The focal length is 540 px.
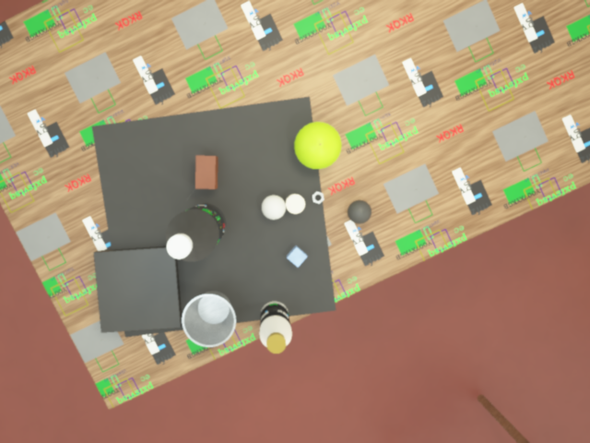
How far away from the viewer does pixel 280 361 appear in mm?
1953

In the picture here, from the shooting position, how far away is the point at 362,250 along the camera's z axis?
99.2cm

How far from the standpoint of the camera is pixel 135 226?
0.96 meters

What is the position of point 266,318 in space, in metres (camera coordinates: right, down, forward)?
(-0.047, 0.161, 0.886)

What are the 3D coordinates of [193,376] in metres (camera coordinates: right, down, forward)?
(-0.372, 0.563, 1.940)

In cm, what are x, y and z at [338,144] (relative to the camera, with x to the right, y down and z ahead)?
(7.3, -12.9, 91.0)

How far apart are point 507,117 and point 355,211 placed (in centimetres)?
32.3

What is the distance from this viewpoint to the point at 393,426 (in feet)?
6.55

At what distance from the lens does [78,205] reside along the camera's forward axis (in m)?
0.96

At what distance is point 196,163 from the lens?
912mm

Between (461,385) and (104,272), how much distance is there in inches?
59.03

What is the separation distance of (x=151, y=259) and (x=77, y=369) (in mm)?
1202

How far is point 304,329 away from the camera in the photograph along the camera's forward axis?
1947 mm

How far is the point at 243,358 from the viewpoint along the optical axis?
1.94m

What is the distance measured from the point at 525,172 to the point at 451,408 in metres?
1.28

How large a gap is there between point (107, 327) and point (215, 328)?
7.70 inches

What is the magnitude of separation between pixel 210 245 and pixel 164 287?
22.7 centimetres

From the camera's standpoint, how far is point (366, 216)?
947 mm
